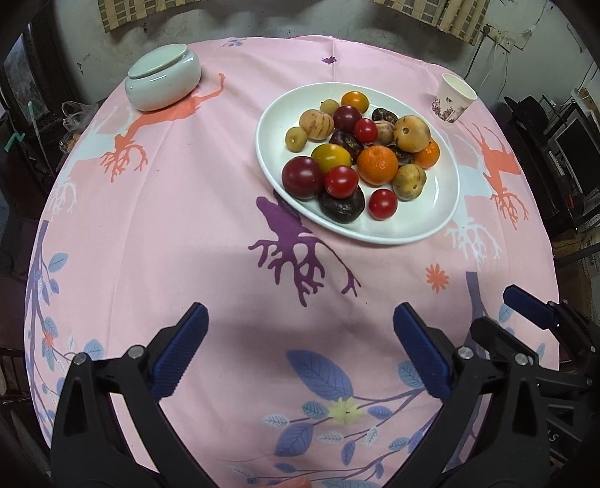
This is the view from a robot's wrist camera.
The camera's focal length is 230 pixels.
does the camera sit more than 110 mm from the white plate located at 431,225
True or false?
true
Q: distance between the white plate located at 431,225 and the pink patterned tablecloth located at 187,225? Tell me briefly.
They're about 254 mm apart.
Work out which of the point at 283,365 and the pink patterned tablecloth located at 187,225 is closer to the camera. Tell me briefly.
The point at 283,365 is closer to the camera.
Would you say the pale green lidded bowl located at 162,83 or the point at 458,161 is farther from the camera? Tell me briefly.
It would be the point at 458,161.
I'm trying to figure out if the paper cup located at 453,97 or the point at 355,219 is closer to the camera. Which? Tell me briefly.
The point at 355,219, by the look of it.
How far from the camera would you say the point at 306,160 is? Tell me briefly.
The depth is 201 mm.
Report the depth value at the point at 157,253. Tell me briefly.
The depth is 206 mm.
